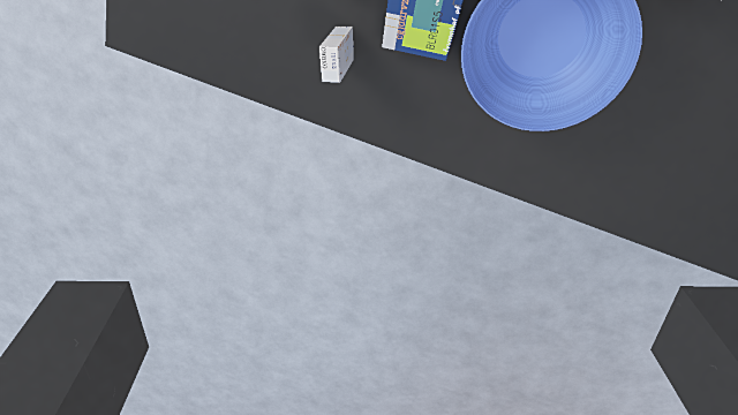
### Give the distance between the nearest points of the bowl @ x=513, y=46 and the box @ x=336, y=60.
Around 10.0 centimetres.

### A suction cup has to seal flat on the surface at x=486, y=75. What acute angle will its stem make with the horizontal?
Around 37°.

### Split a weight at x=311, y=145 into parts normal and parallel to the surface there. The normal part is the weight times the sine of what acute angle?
Around 90°.

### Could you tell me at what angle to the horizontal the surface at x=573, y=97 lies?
Around 55°.

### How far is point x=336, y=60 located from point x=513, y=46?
Around 16.2 centimetres.

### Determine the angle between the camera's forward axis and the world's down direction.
Around 34°.

